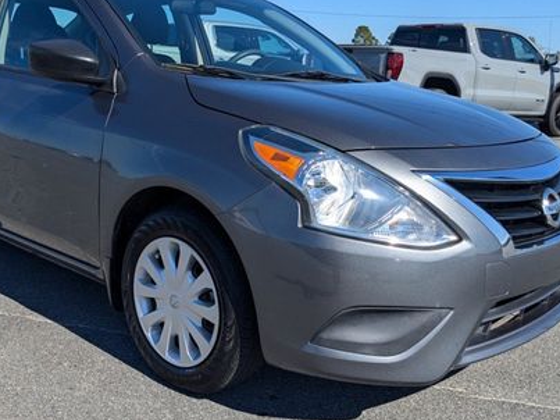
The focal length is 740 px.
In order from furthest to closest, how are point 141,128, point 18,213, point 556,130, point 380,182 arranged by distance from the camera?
point 556,130 > point 18,213 > point 141,128 > point 380,182

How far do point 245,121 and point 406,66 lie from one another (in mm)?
10314

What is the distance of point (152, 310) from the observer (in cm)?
310

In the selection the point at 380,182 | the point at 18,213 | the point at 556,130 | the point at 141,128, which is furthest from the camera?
the point at 556,130

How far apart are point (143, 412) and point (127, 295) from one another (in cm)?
53

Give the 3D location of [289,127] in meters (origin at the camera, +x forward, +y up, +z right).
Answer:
(2.70, 0.30, 0.03)

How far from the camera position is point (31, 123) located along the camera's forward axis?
347 cm

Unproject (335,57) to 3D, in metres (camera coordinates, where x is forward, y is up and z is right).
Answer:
(4.23, 0.87, 0.31)

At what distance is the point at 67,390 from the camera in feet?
9.77

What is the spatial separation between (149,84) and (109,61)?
0.29 meters

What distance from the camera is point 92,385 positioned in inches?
119

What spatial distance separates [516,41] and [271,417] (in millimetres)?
12813

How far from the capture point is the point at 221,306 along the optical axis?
9.04ft

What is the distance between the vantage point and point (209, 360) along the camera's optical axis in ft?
9.35

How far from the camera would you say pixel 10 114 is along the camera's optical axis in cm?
360

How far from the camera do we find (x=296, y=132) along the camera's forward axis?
268cm

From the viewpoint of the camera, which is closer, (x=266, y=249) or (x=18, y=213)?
(x=266, y=249)

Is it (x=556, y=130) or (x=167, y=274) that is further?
(x=556, y=130)

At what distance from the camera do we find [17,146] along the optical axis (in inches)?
140

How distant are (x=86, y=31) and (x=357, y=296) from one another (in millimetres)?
1874

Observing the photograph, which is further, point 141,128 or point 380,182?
point 141,128

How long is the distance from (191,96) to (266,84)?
0.38 m

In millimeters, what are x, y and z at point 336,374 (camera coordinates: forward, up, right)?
(2582, -564, 194)
